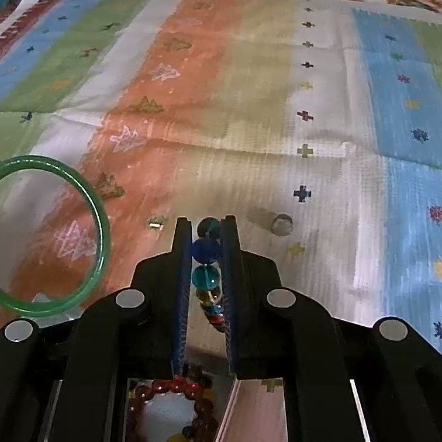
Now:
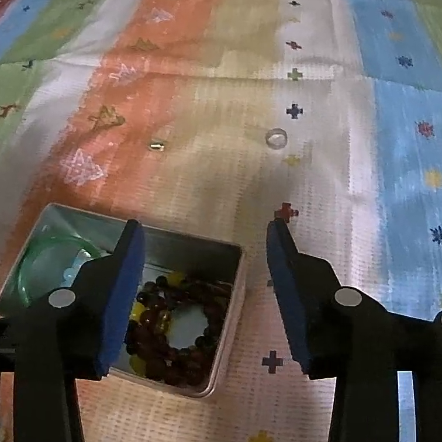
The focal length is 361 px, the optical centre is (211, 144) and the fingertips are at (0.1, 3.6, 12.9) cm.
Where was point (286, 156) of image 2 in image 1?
[290, 244]
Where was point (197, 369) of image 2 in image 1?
out of view
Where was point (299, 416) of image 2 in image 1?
out of view
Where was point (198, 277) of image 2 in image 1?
[189, 371]
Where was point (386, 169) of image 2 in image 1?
[393, 261]
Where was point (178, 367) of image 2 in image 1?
out of view
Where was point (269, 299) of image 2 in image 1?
[261, 400]
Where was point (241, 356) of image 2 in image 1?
out of view
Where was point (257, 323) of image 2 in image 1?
[248, 423]
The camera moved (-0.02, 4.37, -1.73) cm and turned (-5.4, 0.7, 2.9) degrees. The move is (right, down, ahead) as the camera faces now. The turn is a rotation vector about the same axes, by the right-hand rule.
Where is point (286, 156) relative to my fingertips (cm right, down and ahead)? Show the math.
Match in image 1: (290, 244)
Lens distortion: too large to triangulate
Estimated depth ≈ 31.8 cm
Right of the camera = (x - centre x) · depth / focal length = (286 - 211) · 31.8 / 361 = 6.6 cm
Down from the camera = (y - centre y) · depth / focal length = (156 - 144) · 31.8 / 361 = 1.1 cm
From the fingertips = (right, down, depth) - fingertips = (6.6, 1.1, 31.8) - (0.1, 3.6, 12.9) = (6.5, -2.5, 18.9) cm
If I closed now, would that point be between the fingertips? no
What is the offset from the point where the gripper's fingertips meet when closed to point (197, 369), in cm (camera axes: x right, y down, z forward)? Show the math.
Match in image 1: out of view, so can't triangulate
Estimated depth ≈ 20.6 cm
Right of the camera ≈ -0.9 cm
Down from the camera ≈ 14.9 cm
From the fingertips = (right, down, depth) - fingertips = (-0.9, 14.9, 20.6) - (0.1, 3.6, 12.9) = (-1.0, 11.3, 7.7) cm
If I closed now, would that point be between the fingertips? no
